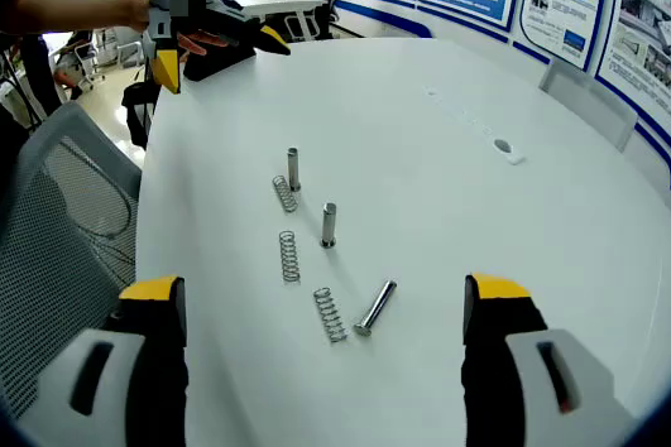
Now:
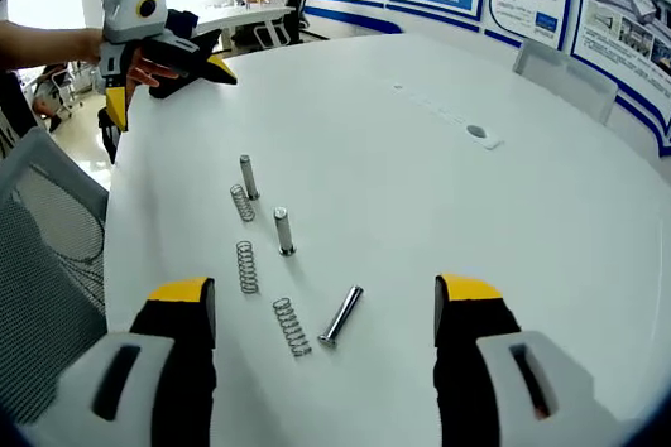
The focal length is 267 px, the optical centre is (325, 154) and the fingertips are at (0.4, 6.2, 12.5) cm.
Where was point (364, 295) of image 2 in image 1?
[397, 289]
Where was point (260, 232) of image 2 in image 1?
[302, 223]
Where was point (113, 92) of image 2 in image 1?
[164, 54]
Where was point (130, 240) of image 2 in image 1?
[165, 221]
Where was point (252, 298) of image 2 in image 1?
[293, 286]
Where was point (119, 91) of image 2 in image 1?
[171, 54]
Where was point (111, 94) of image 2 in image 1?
[163, 56]
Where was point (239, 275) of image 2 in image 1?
[281, 264]
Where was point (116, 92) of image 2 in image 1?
[168, 55]
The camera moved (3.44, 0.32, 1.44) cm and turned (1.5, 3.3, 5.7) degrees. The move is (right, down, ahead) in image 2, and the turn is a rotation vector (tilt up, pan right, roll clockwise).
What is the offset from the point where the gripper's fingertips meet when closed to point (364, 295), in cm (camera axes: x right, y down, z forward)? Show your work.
Same point in image 1: (397, 289)
Lens distortion: too large to triangulate
Estimated depth ≈ 21.0 cm
Right of the camera ≈ 3.4 cm
Down from the camera ≈ 12.3 cm
Offset = (right, down, depth) − fingertips = (3.4, 12.3, 21.0) − (0.4, 6.2, 12.5) = (3.0, 6.1, 8.5) cm
Between the fingers? no
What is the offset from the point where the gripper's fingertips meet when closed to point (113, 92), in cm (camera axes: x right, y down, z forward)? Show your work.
Same point in image 1: (164, 54)
Lens distortion: too large to triangulate
Estimated depth ≈ 19.0 cm
Right of the camera ≈ -20.3 cm
Down from the camera ≈ -5.9 cm
Offset = (right, down, depth) − fingertips = (-20.3, -5.9, 19.0) − (0.4, 6.2, 12.5) = (-20.7, -12.1, 6.5) cm
Between the fingers? no
